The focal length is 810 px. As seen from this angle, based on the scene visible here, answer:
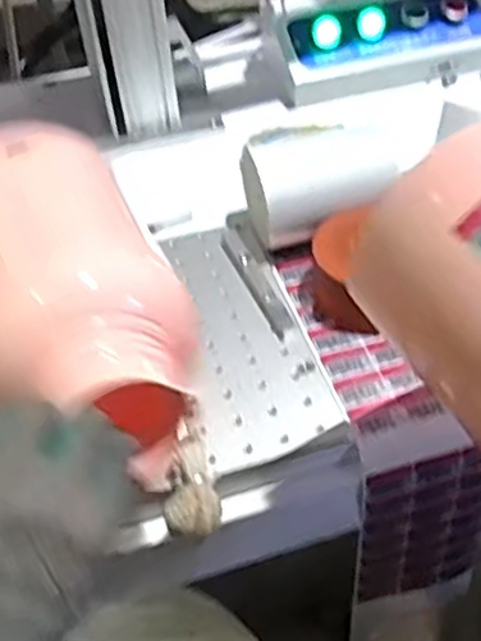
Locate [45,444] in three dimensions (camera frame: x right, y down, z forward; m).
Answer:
(-0.084, 0.054, 0.354)

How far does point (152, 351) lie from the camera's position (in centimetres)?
41.9

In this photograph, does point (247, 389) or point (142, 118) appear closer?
point (247, 389)

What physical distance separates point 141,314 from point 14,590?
0.506 ft

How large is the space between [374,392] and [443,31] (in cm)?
47.6

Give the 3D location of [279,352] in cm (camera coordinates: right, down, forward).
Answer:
(2.8, 2.3, 57.8)

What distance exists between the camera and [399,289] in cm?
38.2

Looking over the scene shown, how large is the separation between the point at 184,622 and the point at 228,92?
1.788ft

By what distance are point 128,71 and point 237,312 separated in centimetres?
28.5

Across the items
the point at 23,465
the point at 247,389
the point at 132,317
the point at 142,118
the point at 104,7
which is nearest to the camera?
the point at 23,465

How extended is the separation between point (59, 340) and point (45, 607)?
0.437ft

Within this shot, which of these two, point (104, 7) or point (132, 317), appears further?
point (104, 7)

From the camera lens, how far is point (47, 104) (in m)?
0.870

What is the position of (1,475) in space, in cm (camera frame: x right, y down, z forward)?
(-10.0, 6.5, 34.4)

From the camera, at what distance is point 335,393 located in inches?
21.68

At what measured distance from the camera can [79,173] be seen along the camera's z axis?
52.3 cm

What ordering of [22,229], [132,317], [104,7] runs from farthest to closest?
[104,7]
[22,229]
[132,317]

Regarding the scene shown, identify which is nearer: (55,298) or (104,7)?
(55,298)

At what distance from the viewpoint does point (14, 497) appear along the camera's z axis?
0.343 meters

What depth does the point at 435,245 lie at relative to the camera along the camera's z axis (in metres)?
0.361

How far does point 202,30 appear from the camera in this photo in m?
2.134

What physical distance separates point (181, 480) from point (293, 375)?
0.388ft

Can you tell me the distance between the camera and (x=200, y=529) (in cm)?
46.6
